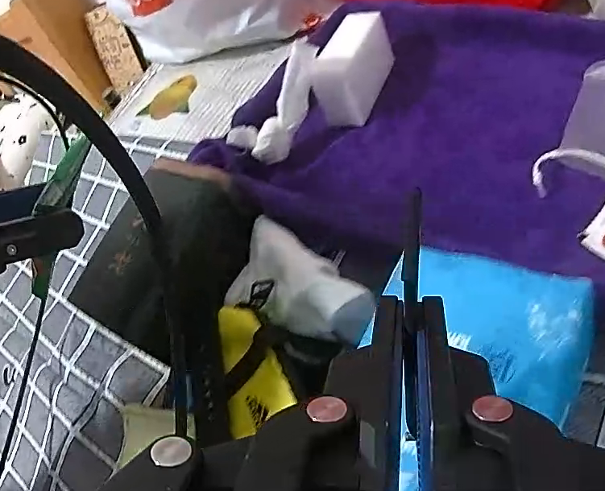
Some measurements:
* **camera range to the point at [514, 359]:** 169 millimeters
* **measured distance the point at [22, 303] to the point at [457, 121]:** 426 millimeters
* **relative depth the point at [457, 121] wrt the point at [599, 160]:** 77 millimeters
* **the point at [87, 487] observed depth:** 287 millimeters
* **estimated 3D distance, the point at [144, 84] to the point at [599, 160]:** 525 millimeters
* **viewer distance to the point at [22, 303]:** 432 millimeters
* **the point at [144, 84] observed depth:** 581 millimeters
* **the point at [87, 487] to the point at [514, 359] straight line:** 284 millimeters
